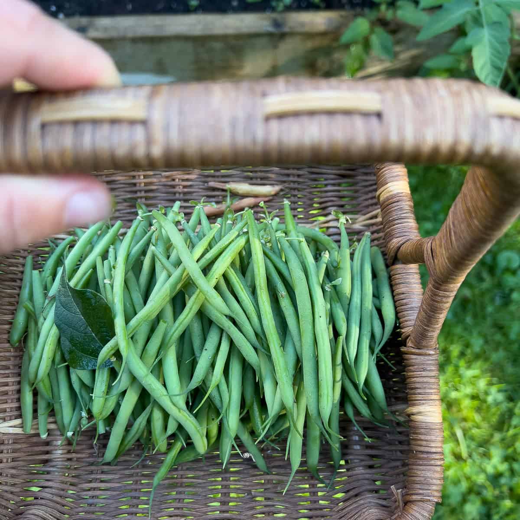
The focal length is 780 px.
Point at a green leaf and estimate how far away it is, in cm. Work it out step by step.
Pixel: (82, 325)
Edges: (63, 268), (91, 369)
Apparent size = √((91 - 63)² + (369 - 268)²) = 105 px
True size ≈ 6.5 cm
Depth = focal length · true size / apparent size = 780 · 6.5 / 105 = 48.3 cm
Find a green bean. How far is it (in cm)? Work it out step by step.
Pixel: (270, 317)
Edges: (246, 211), (293, 424)
Apparent size = √((293 - 246)² + (424 - 211)²) = 218 px
True size ≈ 13.5 cm
Depth = focal length · true size / apparent size = 780 · 13.5 / 218 = 48.3 cm
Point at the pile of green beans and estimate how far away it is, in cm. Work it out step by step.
Pixel: (212, 336)
Edges: (12, 341), (389, 333)
Apparent size = √((389 - 12)² + (341 - 333)²) = 377 px
True size ≈ 24.1 cm
Depth = focal length · true size / apparent size = 780 · 24.1 / 377 = 49.9 cm
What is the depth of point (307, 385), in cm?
47.5
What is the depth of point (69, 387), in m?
0.51
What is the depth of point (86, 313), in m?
0.48
